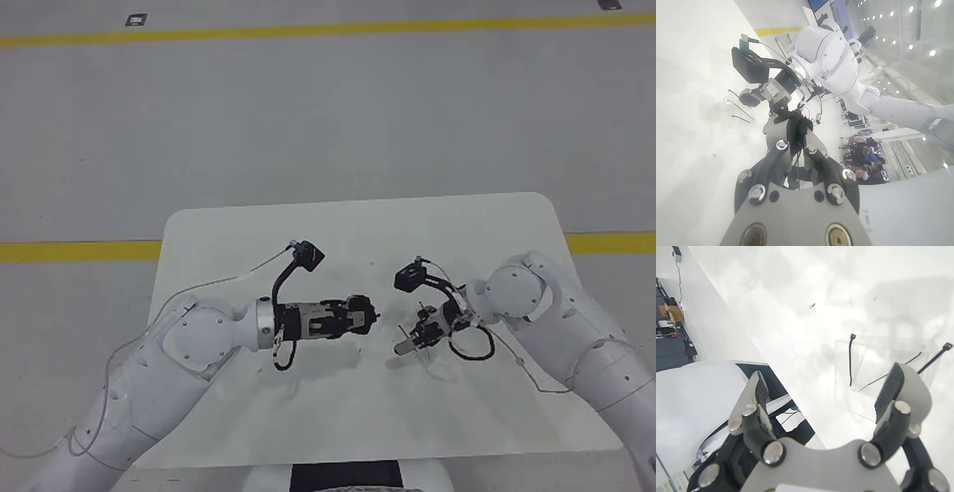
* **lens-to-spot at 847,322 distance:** 16 centimetres
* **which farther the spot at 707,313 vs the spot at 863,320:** the spot at 707,313
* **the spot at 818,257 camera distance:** 16 centimetres
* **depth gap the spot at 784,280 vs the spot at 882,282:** 9 centimetres
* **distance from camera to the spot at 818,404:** 26 centimetres
